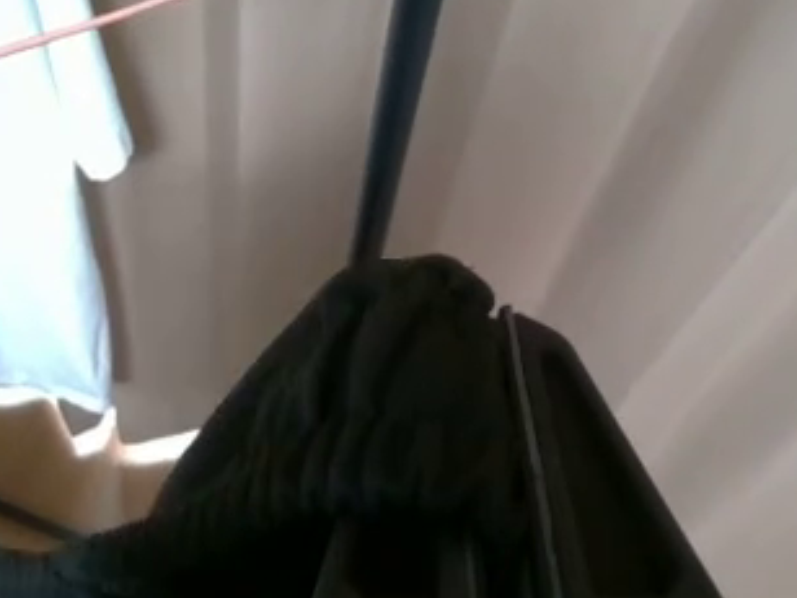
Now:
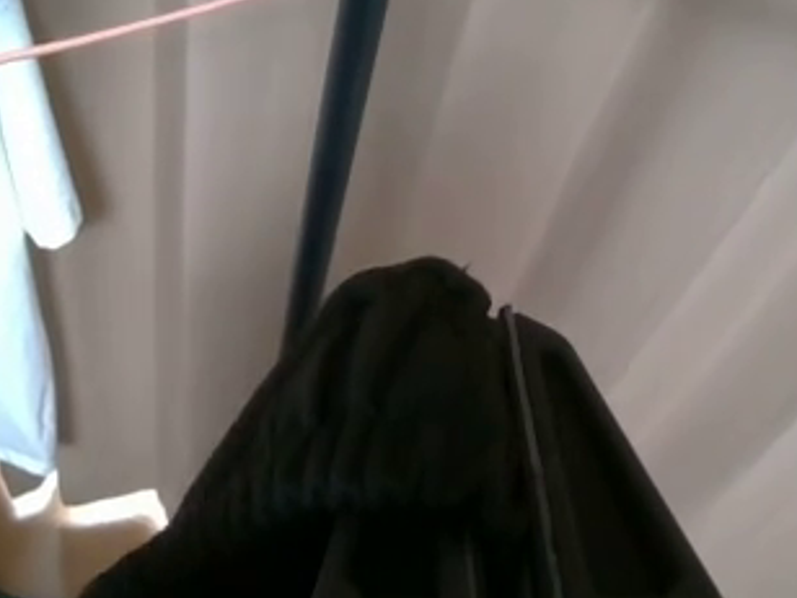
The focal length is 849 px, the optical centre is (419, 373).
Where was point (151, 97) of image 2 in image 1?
[202, 21]
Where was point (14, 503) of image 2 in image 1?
[74, 441]
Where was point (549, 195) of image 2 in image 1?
[622, 121]
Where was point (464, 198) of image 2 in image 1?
[531, 124]
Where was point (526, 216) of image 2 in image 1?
[596, 144]
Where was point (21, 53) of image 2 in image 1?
out of view
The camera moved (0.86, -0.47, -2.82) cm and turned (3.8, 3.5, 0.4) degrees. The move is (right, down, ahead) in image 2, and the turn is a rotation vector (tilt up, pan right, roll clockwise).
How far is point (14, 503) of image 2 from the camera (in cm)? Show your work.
Same point in image 1: (74, 441)
Lens distortion: small
With the camera's turn undone = (74, 441) rotated by (-3.8, -3.5, -0.4) degrees = (10, 503)
Parallax in x = 10 - 14 = -4 px, too small to triangulate
Depth by eye ≈ 131.7 cm
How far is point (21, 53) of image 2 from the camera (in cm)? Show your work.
Same point in image 1: out of view, so can't triangulate
Depth by eye ≈ 62.9 cm
